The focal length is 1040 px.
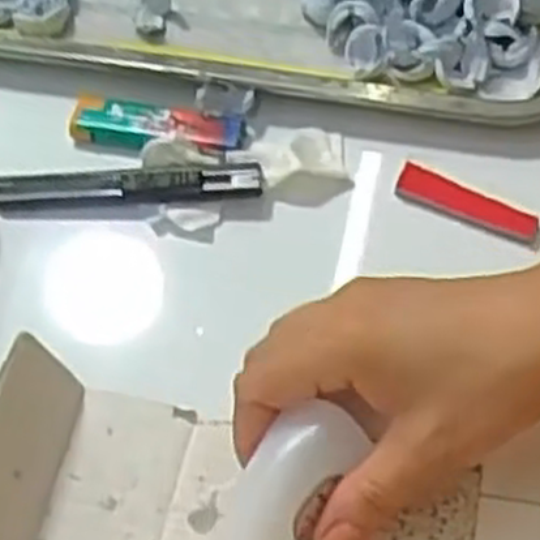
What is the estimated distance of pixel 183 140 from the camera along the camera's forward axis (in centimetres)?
47.1

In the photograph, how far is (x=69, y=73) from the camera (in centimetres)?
50.0

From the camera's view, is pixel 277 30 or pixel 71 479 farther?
pixel 277 30

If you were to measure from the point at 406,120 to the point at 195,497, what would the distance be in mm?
195

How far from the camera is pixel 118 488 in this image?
392mm

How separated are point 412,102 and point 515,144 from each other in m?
0.050

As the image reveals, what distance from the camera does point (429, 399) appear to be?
1.094 feet

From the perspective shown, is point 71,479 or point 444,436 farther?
point 71,479

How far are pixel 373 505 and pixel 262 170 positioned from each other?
172 millimetres

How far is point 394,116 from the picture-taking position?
473mm

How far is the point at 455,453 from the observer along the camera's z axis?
0.342m

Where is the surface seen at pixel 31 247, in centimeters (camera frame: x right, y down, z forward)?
(-10.4, -1.0, 46.6)

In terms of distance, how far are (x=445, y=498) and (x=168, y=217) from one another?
0.558ft

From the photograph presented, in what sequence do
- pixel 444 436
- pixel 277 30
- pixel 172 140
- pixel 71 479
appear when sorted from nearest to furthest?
pixel 444 436, pixel 71 479, pixel 172 140, pixel 277 30

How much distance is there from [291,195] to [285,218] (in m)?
0.011

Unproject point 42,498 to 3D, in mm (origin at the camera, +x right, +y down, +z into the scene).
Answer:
(-82, 82, 383)

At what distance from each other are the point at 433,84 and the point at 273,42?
0.084m

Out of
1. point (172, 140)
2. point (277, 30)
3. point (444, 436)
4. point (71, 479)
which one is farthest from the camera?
point (277, 30)

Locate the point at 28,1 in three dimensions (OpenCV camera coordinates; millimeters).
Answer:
(-119, -133, 522)

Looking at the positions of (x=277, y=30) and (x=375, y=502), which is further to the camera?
(x=277, y=30)

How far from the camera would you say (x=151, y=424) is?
15.97 inches

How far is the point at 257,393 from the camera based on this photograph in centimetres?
35.7

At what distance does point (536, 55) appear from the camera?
0.488 m
